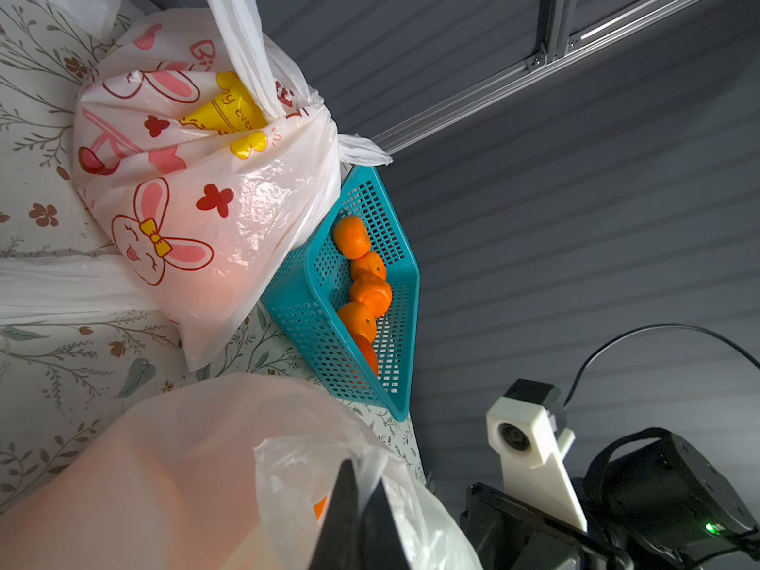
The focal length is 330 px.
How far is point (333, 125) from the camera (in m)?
0.28
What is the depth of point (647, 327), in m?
0.57
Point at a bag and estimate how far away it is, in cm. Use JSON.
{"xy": [206, 146], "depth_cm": 23.7}
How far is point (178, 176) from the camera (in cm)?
22.8
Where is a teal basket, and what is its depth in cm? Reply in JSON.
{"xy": [309, 286], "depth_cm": 31.8}
